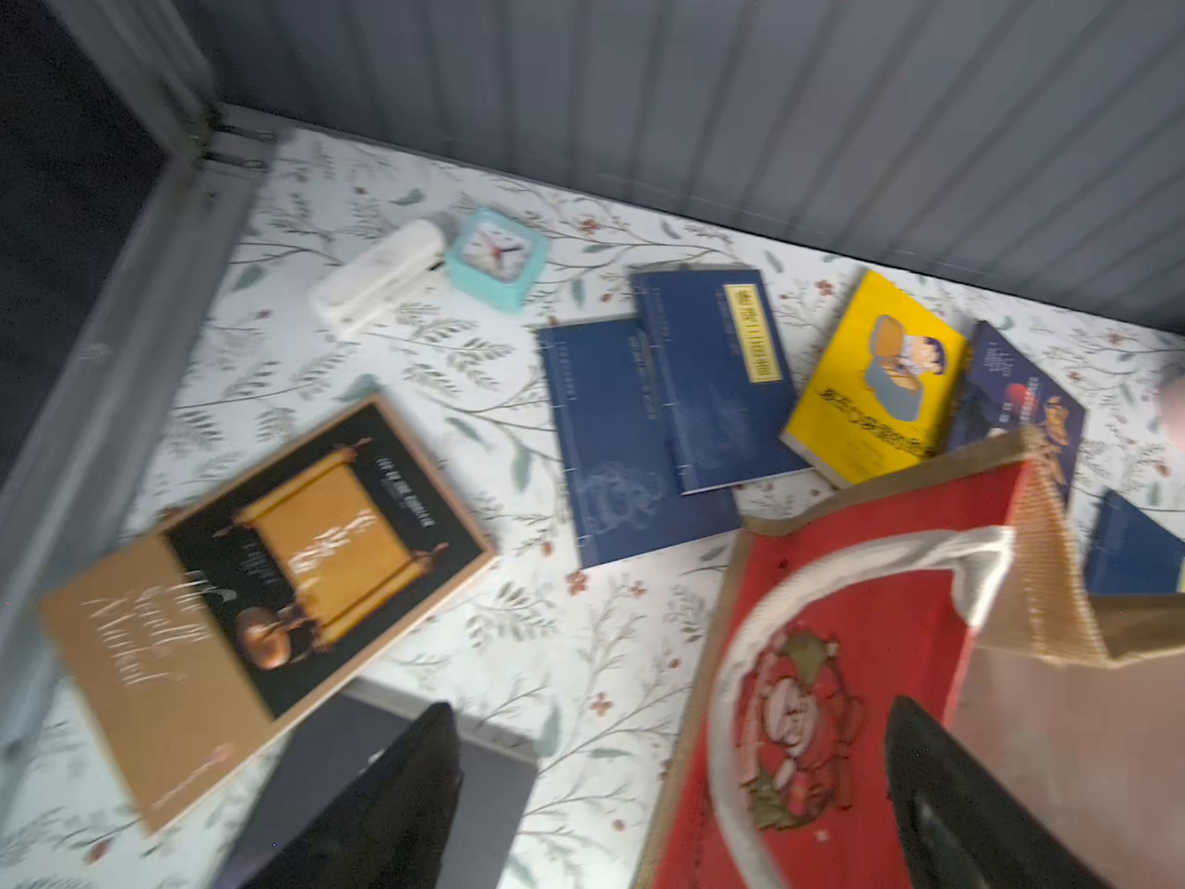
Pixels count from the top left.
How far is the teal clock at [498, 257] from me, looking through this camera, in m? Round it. About 0.40 m from the camera.
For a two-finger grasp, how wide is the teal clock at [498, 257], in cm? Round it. About 7 cm.
